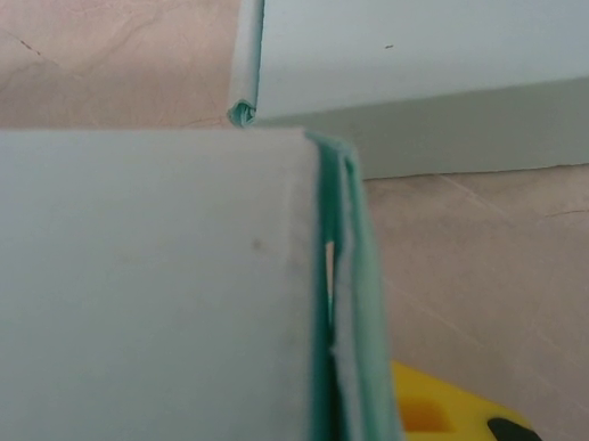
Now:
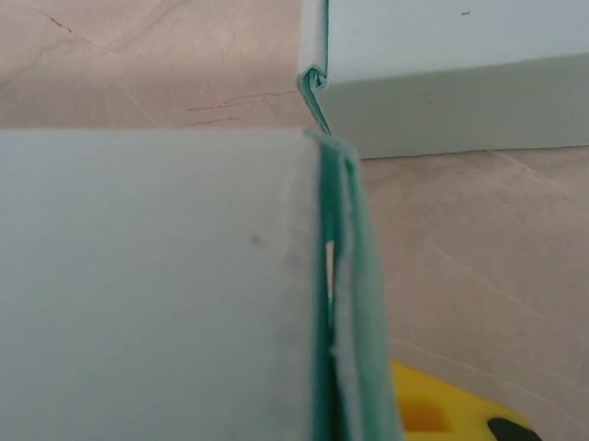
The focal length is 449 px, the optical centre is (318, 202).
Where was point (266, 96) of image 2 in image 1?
[221, 119]
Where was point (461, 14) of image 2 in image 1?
[386, 47]
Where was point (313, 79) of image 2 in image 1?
[244, 113]
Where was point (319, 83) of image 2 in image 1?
[250, 117]
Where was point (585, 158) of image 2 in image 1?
[527, 182]
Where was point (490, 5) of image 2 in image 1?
[413, 37]
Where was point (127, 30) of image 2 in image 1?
[92, 52]
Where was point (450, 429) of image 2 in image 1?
on the gripper
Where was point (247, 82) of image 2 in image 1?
[204, 105]
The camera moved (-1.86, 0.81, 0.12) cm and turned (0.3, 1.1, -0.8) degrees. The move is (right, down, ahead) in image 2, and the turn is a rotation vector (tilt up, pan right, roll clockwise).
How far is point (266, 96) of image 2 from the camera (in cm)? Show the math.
Match in image 1: (221, 119)
Lens distortion: small
Without the rotation = (221, 119) rotated by (-0.3, -1.1, 0.8) degrees = (213, 120)
Shift in x = 213 - 266 = -53 px
Pixels from centre = 213 - 318 = -105 px
Depth = (focal length · move right - pixels from centre · move ahead) / shift = (449 · (-1.86) - (-105) · 0.12) / (-53) = (-835.14 - (-12.6)) / (-53) = -822.54 / (-53) = 15.5 cm
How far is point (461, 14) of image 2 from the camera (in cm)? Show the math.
Match in image 1: (386, 47)
Lens distortion: small
Without the rotation = (386, 47) rotated by (-0.3, -1.1, 0.8) degrees = (379, 51)
Shift in x = 379 - 461 = -82 px
Pixels from centre = 379 - 318 = 61 px
Depth = (focal length · move right - pixels from centre · move ahead) / shift = (449 · (-1.86) - 61 · 0.12) / (-82) = (-835.14 - 7.32) / (-82) = -842.46 / (-82) = 10.3 cm
